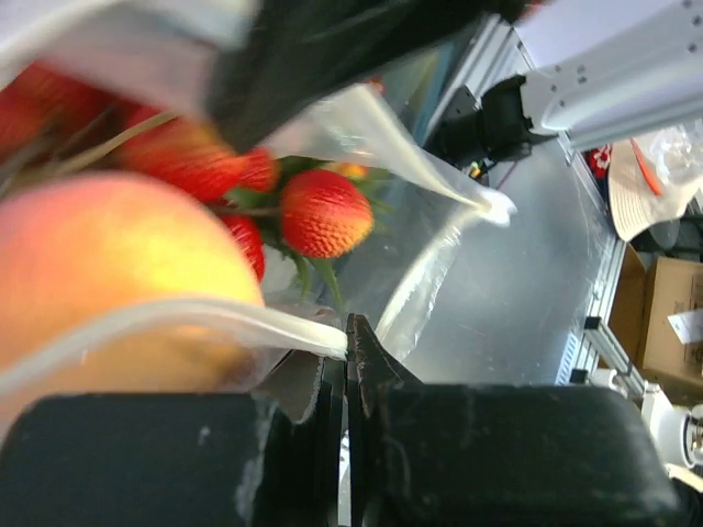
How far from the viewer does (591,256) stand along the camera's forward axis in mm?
857

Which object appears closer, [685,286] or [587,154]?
[587,154]

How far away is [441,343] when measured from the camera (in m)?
0.562

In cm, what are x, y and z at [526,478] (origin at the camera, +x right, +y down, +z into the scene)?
(1.2, 1.5, 3.0)

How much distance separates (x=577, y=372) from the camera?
767 millimetres

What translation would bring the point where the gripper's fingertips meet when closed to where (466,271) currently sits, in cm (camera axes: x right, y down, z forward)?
(16.3, -1.0, 45.8)

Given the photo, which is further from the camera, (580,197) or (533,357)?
(580,197)

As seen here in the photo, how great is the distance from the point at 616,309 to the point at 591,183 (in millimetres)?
514

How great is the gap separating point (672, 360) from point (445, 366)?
2.949ft

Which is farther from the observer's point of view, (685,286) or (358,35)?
(685,286)

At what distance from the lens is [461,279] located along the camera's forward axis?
599mm

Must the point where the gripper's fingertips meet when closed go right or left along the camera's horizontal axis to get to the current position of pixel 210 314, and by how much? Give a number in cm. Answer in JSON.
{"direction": "left", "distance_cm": 3.2}

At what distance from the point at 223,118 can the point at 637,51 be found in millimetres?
405

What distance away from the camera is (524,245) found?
2.315ft

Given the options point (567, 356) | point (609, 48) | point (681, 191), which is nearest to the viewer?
point (609, 48)

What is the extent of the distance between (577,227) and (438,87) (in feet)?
1.412

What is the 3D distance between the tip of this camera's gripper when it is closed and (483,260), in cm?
52.5

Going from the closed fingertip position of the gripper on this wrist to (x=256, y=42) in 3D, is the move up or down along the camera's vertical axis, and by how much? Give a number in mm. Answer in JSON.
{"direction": "up", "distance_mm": 66}

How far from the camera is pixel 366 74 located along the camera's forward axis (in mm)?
118

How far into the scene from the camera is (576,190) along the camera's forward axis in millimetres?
835

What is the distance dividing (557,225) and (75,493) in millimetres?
849

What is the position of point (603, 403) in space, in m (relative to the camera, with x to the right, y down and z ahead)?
(0.020, 0.011, 0.033)

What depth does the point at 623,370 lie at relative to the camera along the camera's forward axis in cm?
85.4

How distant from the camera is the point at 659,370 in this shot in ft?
3.623

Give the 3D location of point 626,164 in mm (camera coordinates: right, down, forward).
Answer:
(558, -208, 870)

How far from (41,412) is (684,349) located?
140.5cm

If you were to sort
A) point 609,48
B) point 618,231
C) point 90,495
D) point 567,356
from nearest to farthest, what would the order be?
point 90,495, point 609,48, point 567,356, point 618,231
